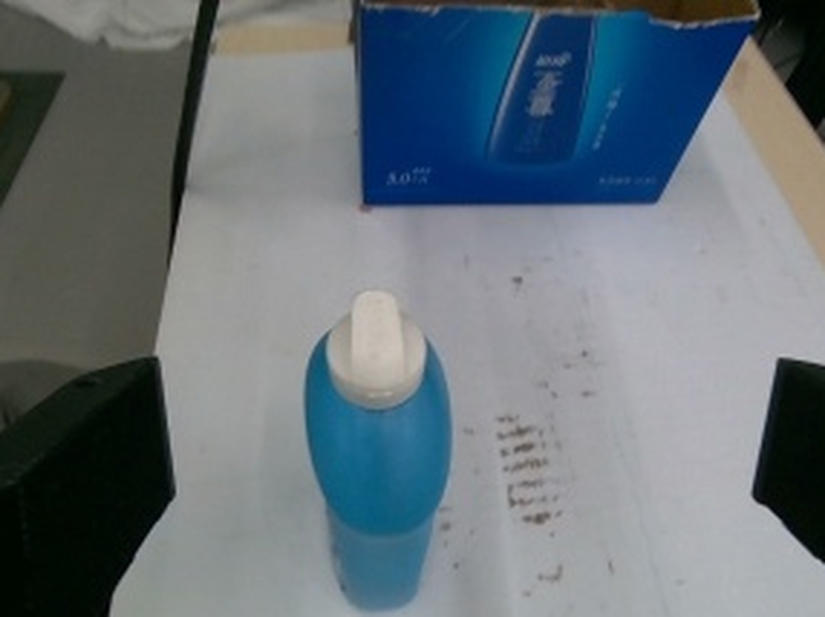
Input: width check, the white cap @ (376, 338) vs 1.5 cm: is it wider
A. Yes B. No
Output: A
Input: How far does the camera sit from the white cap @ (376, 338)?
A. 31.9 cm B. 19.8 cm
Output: B
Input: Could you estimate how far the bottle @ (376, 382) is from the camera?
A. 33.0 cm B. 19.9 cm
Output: B
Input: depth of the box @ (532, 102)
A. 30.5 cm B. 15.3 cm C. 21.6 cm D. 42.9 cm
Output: D
